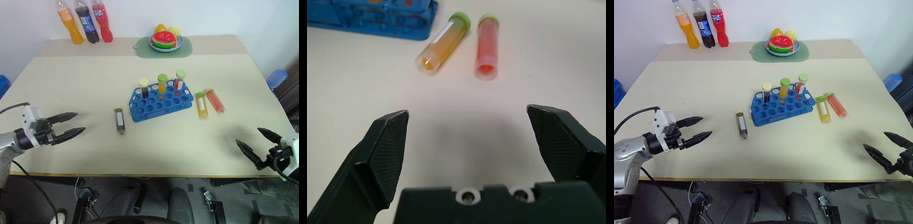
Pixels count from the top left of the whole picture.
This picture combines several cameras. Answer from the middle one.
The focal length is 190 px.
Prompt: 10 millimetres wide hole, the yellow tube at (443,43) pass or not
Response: no

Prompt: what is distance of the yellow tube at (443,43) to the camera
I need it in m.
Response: 0.233

